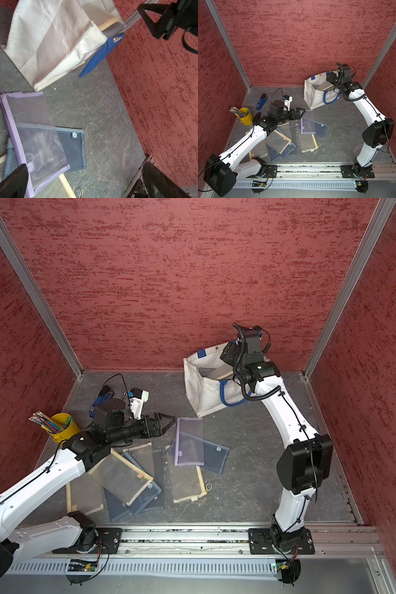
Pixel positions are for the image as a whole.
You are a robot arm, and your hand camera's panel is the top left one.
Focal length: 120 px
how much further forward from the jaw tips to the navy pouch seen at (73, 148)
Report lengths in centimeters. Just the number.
20.5

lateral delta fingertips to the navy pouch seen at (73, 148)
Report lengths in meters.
0.038 left

